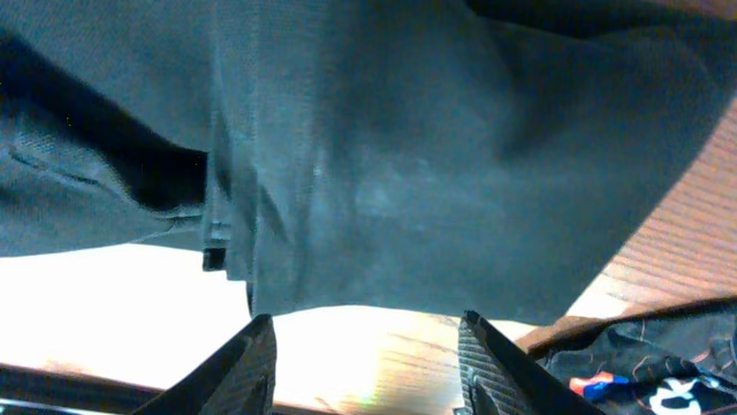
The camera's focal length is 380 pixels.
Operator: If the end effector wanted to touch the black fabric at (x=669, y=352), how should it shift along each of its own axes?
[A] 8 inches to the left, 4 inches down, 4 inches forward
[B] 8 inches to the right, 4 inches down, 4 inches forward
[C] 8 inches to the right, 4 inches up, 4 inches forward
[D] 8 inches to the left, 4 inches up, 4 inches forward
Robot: B
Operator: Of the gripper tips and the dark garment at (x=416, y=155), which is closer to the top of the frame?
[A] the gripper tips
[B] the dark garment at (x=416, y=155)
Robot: B
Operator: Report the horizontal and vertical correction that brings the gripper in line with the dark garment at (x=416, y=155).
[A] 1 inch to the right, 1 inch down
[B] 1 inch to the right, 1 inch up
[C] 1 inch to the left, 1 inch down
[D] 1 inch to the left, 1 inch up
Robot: B
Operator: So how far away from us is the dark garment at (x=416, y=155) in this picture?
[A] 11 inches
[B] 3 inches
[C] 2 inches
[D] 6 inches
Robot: D
